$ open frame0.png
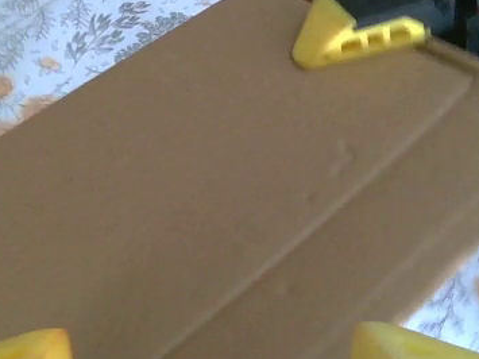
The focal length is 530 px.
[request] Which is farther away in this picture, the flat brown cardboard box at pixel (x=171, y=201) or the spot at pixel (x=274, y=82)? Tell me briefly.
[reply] the spot at pixel (x=274, y=82)
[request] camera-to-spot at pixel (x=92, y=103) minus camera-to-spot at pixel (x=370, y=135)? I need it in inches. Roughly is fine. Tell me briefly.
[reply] Roughly 2 in farther from the camera.
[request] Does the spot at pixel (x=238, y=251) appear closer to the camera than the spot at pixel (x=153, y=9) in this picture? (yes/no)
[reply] Yes
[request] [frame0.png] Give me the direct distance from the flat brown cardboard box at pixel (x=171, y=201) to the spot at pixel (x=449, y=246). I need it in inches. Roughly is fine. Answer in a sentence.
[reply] They're about 4 in apart.
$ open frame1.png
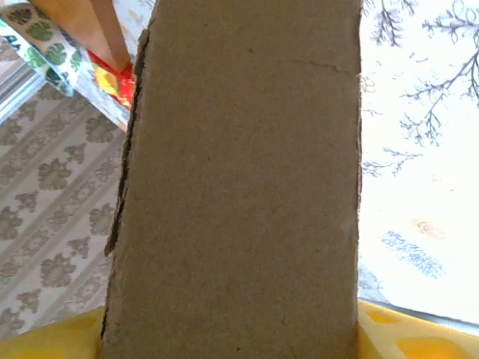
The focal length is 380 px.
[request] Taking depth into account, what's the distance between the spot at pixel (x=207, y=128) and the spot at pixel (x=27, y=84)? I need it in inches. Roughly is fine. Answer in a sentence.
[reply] The distance is about 33 in.
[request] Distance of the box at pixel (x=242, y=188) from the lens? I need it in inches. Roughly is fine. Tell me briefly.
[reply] Estimated at 3 in.
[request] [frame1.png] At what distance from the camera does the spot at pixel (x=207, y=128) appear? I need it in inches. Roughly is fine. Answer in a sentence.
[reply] The camera is 3 in from the spot at pixel (x=207, y=128).
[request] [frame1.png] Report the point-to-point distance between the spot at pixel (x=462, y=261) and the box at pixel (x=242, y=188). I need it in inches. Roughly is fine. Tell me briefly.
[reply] About 10 in.
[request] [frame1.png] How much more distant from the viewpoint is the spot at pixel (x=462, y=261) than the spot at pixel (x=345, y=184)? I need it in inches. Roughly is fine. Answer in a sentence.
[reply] It's 7 in farther away.
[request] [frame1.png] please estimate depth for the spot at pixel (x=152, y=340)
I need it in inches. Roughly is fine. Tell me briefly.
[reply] Roughly 3 in from the viewpoint.
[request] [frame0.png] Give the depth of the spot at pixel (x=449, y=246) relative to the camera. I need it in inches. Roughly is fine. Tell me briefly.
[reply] Somewhere near 8 in.
